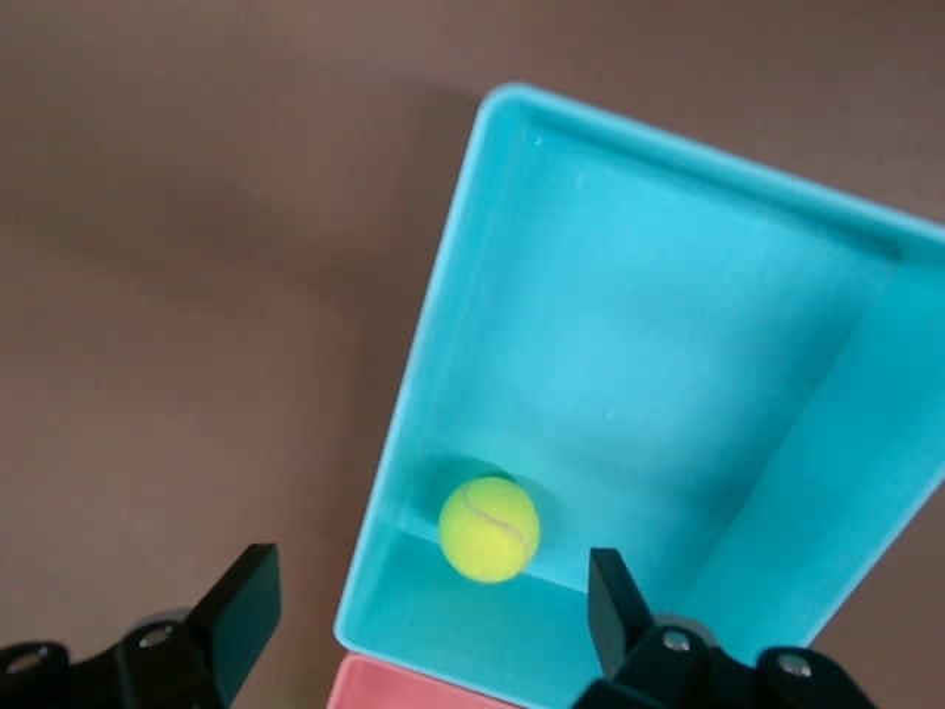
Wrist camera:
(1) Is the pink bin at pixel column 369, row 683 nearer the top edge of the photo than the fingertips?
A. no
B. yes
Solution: A
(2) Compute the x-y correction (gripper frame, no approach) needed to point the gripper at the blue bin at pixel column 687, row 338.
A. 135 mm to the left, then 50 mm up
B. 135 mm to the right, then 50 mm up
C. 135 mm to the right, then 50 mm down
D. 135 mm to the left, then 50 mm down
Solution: B
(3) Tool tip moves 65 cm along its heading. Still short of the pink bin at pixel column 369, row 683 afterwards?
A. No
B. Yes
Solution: A
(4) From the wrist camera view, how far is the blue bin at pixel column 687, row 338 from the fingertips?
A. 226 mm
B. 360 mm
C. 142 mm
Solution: A
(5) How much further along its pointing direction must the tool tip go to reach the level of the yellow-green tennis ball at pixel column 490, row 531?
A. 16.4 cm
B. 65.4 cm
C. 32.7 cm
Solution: A
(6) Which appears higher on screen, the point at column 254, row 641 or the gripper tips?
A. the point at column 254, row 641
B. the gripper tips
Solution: B
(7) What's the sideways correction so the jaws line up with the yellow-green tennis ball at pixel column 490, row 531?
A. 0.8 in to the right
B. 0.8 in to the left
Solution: A
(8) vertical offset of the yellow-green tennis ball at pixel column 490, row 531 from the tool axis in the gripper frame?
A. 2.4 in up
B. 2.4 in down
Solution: B
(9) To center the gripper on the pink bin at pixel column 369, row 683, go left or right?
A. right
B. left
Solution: B
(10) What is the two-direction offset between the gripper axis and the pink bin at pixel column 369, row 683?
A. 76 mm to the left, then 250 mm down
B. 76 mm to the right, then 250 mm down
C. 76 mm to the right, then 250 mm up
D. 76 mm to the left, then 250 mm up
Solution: A
